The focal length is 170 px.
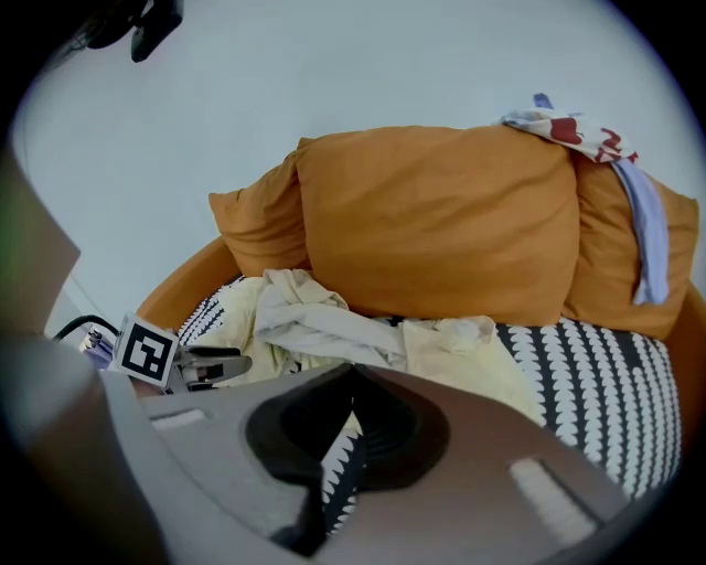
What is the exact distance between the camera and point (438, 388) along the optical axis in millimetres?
67

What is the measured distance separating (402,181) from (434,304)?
194 millimetres

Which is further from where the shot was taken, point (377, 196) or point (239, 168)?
point (239, 168)

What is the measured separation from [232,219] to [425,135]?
528mm

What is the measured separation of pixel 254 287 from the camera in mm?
422

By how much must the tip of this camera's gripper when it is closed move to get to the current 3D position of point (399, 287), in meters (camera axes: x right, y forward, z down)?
(0.080, 0.153, -0.042)

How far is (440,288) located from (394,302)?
0.080 meters

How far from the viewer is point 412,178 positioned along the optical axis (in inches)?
7.93

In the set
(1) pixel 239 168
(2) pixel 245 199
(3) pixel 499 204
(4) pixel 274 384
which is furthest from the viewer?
(1) pixel 239 168

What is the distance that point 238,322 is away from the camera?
34.4cm

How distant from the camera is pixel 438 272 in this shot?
22.7cm

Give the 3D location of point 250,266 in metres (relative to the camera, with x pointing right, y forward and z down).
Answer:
(-0.333, 0.480, -0.046)

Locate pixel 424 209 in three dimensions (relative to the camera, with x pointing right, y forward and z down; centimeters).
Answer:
(9.5, 20.6, -9.8)

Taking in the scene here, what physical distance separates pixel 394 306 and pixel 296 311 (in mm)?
166

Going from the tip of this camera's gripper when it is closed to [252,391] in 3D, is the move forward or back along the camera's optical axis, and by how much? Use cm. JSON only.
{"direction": "back", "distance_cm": 4.5}

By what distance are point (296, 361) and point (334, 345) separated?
0.267 ft

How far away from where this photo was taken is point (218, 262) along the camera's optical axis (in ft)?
1.804

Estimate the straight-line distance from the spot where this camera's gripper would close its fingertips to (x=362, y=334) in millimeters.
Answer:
149

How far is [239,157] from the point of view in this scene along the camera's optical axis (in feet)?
1.678

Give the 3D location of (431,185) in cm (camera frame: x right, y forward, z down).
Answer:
(10.4, 19.3, -12.8)

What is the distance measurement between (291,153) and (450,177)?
0.298 metres

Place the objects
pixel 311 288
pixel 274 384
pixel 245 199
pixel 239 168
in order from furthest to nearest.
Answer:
pixel 239 168 > pixel 245 199 > pixel 311 288 > pixel 274 384

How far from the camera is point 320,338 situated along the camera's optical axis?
0.261 meters

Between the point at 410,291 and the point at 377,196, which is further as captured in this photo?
the point at 410,291

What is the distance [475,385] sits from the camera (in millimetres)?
173

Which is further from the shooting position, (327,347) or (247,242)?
(247,242)

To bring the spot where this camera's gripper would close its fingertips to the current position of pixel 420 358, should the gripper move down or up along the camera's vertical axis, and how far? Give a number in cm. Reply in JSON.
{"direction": "down", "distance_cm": 6.4}
